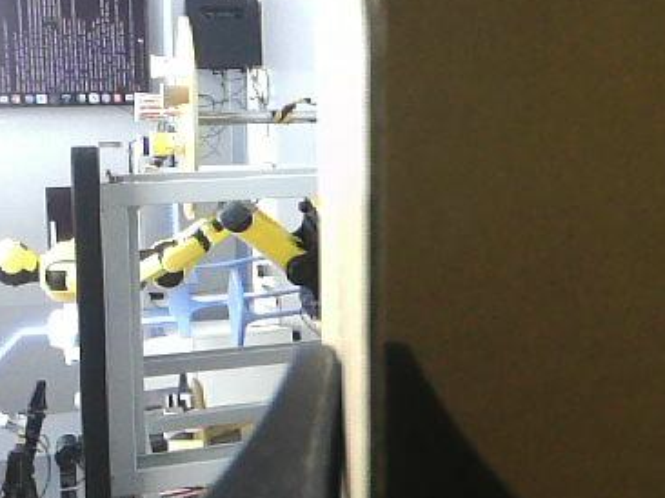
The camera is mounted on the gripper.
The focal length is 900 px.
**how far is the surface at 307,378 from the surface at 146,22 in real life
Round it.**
5.67 meters.

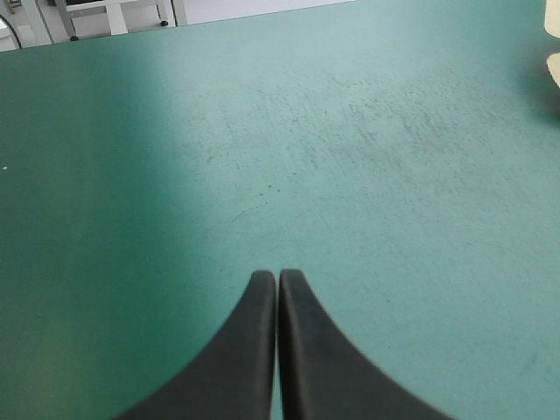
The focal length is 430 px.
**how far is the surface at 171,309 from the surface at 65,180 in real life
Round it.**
0.20 meters.

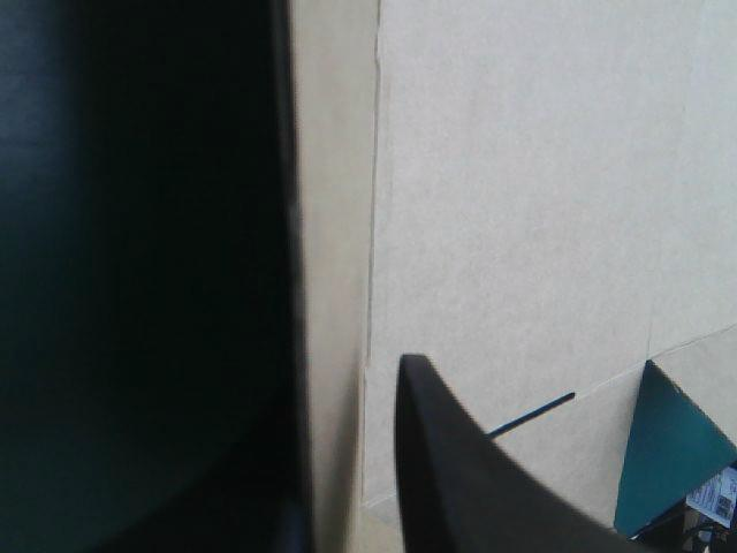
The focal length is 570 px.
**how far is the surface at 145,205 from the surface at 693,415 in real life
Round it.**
0.28 meters.

